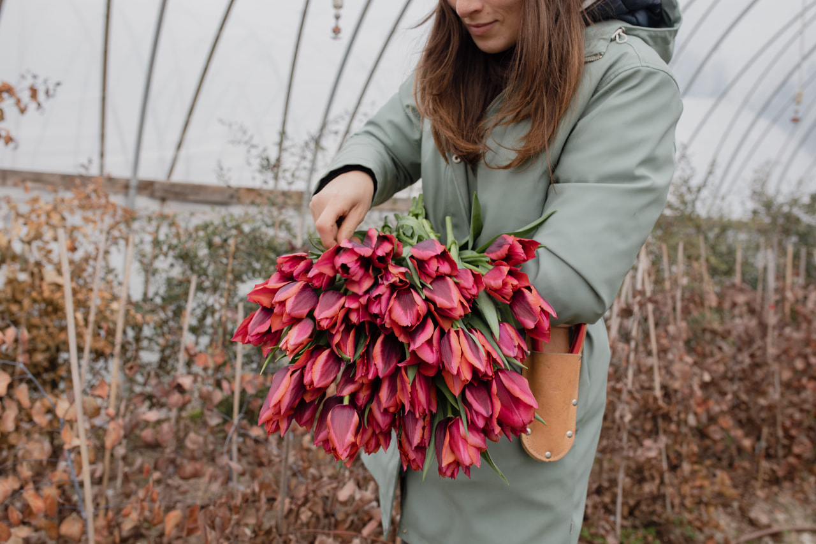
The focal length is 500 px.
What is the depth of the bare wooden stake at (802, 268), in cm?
374.2
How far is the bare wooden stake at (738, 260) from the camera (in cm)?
306.8
